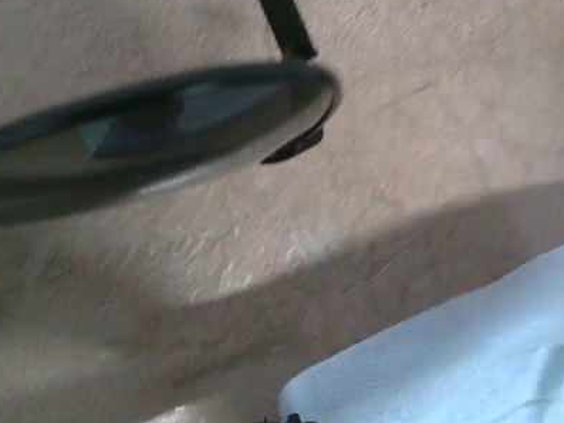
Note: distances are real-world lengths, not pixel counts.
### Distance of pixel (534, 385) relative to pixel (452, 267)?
4.9 cm

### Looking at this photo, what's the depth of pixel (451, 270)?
13.8 cm

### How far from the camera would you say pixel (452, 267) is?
13.8 cm

